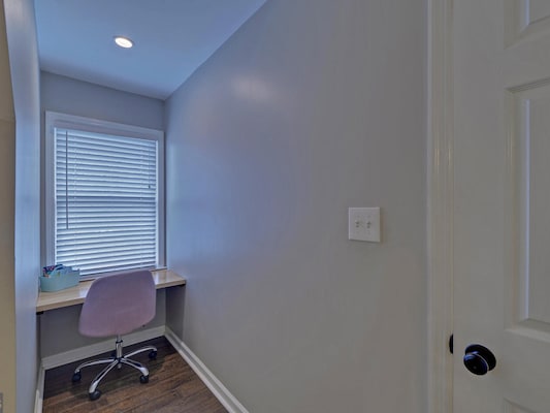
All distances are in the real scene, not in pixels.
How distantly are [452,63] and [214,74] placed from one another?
1699 mm

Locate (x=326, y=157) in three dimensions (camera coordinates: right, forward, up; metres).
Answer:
(0.23, 1.14, 0.22)

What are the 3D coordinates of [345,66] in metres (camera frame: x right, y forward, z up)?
(0.29, 1.06, 0.57)

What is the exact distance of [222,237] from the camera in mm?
1902

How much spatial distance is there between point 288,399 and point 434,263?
1070mm

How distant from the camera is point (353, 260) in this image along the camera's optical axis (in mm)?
1045

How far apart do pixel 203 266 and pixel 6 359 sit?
1405 millimetres

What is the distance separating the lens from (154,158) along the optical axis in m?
2.86

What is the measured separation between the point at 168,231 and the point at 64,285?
979mm

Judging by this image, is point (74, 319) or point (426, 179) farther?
point (74, 319)

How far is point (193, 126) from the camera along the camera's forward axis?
232 cm

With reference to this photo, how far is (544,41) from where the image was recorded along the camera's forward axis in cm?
62

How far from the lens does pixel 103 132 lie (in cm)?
252

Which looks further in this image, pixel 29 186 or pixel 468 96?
pixel 29 186

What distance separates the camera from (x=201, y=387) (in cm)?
199

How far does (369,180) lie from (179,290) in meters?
2.28

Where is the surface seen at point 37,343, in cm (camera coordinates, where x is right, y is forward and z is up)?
(-188, 202, -108)

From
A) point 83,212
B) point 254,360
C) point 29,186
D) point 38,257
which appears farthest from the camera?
point 83,212

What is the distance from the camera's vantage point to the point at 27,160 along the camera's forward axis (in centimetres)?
117

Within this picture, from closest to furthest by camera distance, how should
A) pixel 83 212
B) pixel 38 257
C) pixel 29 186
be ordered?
pixel 29 186, pixel 38 257, pixel 83 212

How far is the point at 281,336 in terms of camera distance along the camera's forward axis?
138cm

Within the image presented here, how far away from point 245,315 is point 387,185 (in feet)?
4.00

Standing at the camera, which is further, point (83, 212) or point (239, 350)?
point (83, 212)
